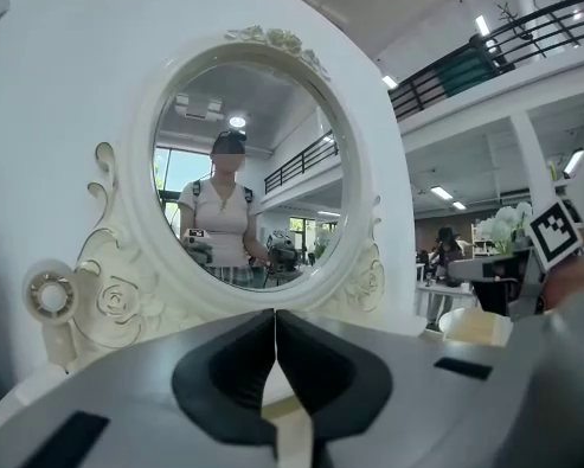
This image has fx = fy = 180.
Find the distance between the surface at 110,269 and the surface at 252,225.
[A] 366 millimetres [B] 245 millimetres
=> [B]
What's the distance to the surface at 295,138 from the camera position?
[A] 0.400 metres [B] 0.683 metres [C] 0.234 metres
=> [A]
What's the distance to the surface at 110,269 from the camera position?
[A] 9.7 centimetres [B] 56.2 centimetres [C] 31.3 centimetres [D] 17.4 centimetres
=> [D]
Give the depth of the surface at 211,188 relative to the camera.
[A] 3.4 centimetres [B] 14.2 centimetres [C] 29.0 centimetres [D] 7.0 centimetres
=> [C]
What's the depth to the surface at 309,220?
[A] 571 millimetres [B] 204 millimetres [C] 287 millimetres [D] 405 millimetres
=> [D]
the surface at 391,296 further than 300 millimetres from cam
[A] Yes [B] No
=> [A]
